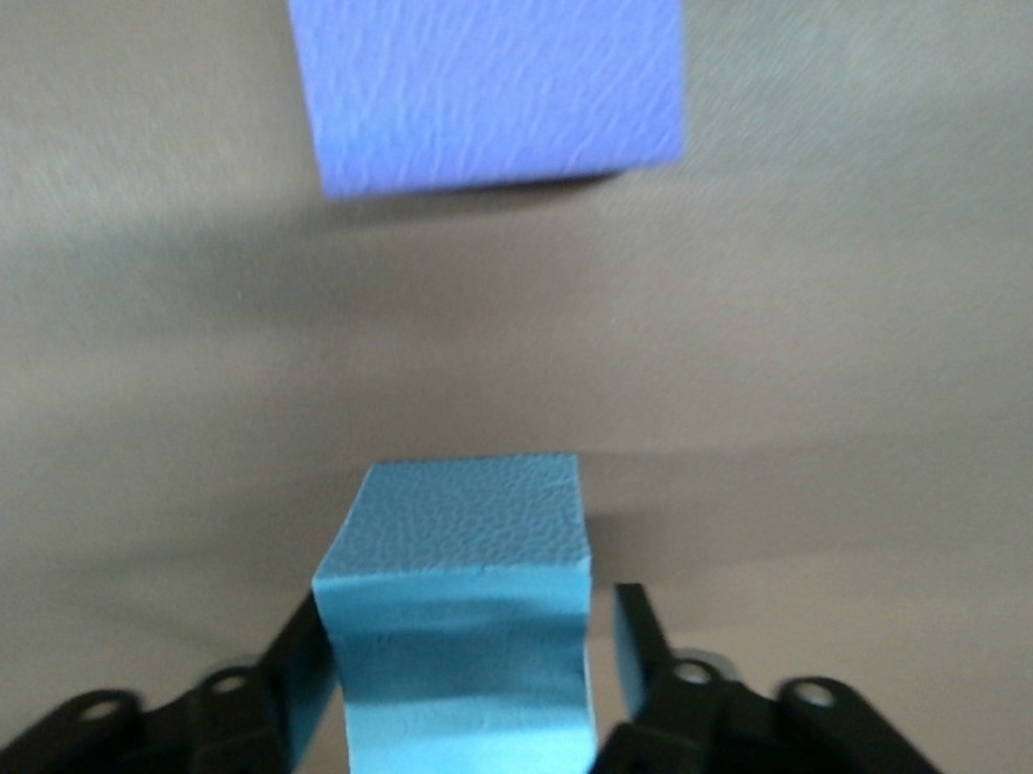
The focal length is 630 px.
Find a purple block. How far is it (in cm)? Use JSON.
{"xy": [486, 89], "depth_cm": 8.9}
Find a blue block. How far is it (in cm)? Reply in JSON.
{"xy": [468, 524], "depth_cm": 13.6}
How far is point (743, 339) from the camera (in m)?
0.163
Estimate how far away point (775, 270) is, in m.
0.157
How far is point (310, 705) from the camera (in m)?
0.131
